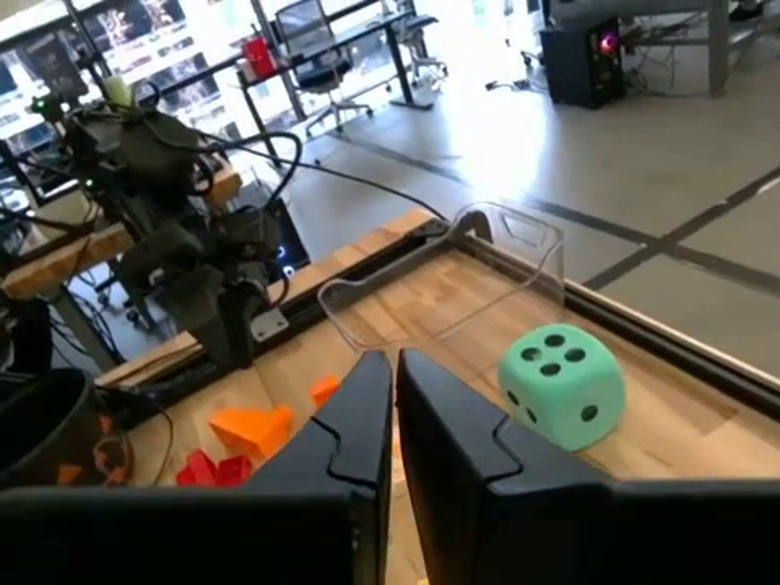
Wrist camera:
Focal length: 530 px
side offset from the gripper to the green die: right 15.9 cm
the green die ahead of fingertips along the tool axis: 27.9 cm
fingers-to-green die vertical offset, gripper frame: down 16.6 cm
